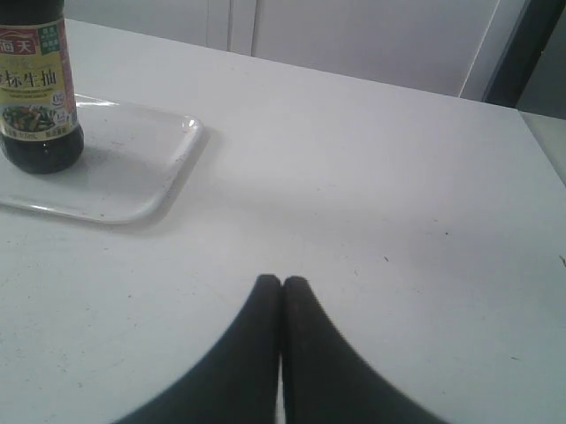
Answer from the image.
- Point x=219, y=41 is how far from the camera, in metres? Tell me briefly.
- In camera coordinates, point x=219, y=41 has a depth of 1.043 metres.
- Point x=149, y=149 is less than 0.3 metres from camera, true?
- no
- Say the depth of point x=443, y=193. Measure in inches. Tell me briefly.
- Along the camera's viewing axis, point x=443, y=193 is 18.0 inches out.
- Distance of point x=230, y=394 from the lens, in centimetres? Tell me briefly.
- The range from the camera to point x=230, y=394 is 6.5 centimetres.
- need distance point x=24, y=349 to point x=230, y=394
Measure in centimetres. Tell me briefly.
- Taking depth into account, point x=24, y=349 and point x=230, y=394 are 25.8 centimetres apart.
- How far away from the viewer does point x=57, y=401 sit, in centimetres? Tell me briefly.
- Seen from the camera, point x=57, y=401 lies at a depth of 24.3 centimetres.
